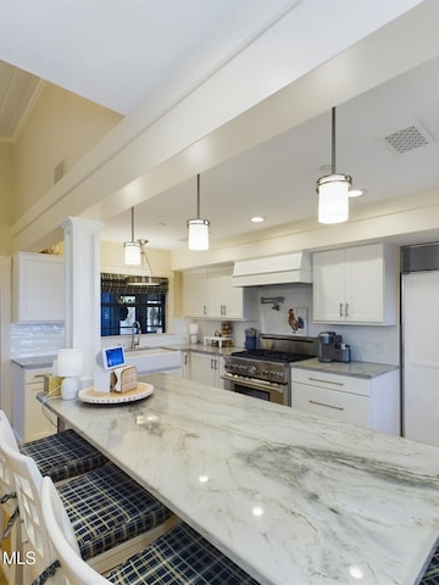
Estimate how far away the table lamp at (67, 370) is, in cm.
214.3
